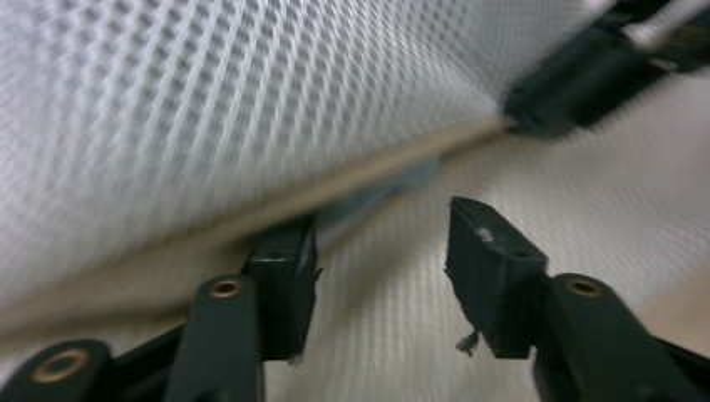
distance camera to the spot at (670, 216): 14.3cm.
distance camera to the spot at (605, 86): 11.4cm.
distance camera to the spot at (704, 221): 14.3cm.
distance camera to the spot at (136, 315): 8.5cm.
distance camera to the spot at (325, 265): 11.2cm.
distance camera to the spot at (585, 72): 11.6cm.
